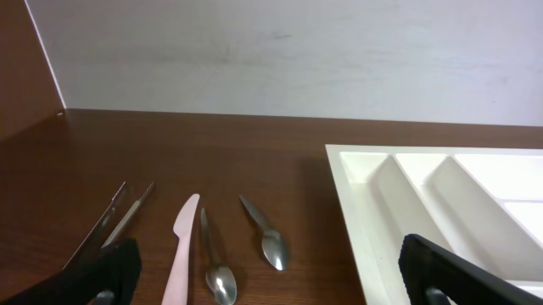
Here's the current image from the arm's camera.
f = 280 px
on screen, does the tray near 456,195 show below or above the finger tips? above
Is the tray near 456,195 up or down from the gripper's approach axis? down
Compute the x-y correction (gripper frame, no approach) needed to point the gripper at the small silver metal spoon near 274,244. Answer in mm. 2 to the right; 140 down
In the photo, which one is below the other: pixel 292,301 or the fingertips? pixel 292,301
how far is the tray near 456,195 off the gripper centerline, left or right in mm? 244 to the right
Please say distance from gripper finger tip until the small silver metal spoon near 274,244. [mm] 201
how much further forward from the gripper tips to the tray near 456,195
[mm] 229
